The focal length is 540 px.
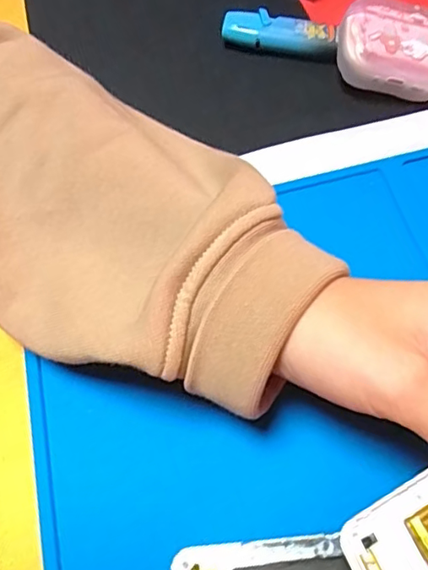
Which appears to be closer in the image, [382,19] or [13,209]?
[13,209]

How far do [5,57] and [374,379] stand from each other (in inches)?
8.39

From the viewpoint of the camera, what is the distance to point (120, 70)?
1.087 ft

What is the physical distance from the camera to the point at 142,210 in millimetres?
213

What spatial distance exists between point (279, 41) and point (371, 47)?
0.198 ft

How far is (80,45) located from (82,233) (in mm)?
192

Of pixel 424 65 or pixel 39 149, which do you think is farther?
pixel 424 65

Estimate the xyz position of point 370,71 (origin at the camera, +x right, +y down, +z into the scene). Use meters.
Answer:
(0.085, -0.117, 0.281)

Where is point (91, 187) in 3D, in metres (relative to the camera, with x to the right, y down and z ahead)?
(-0.049, -0.040, 0.222)

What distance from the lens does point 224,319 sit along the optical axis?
0.186m

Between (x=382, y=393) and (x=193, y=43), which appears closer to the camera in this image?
(x=382, y=393)

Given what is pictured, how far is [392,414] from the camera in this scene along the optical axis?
17.0 centimetres

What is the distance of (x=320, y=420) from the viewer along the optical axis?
22.8cm

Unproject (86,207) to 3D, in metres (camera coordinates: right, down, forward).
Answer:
(-0.051, -0.032, 0.222)

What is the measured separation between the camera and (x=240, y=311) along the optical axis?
0.604 ft

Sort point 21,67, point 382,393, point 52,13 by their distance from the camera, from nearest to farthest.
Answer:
point 382,393, point 21,67, point 52,13

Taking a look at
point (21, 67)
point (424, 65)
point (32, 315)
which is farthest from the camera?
point (424, 65)

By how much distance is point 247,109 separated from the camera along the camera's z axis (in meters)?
0.309

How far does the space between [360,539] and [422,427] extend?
0.158 feet

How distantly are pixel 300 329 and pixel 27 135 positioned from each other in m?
0.142

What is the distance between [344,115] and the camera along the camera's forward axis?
0.967 ft

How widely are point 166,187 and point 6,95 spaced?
86mm

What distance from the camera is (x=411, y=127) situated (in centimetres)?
29.1
